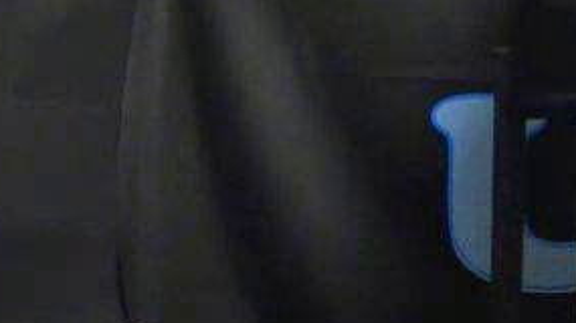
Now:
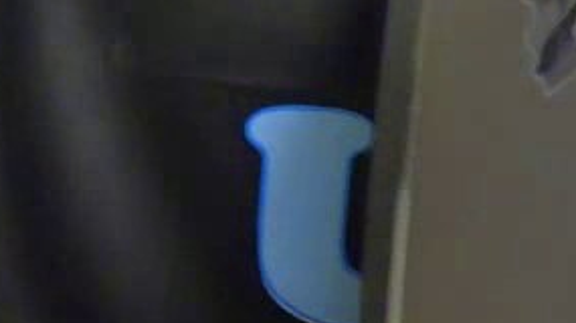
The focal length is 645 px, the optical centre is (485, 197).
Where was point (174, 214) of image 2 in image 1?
[372, 198]
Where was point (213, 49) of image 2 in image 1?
[396, 50]
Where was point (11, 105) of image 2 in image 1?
[208, 111]
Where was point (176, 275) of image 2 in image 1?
[376, 251]
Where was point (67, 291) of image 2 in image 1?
[273, 271]
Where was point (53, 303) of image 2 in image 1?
[259, 283]
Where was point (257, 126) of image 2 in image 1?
[441, 114]
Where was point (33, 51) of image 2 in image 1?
[224, 62]
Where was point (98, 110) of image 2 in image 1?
[293, 110]
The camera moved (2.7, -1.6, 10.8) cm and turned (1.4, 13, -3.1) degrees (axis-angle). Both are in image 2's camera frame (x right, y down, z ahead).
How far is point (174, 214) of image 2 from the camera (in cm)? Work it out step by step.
In image 1: (372, 198)
Lens distortion: too large to triangulate
Depth by eye: about 75.3 cm
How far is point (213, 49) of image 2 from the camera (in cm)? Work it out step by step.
In image 1: (396, 50)
Lens distortion: too large to triangulate
Depth by eye: about 75.0 cm
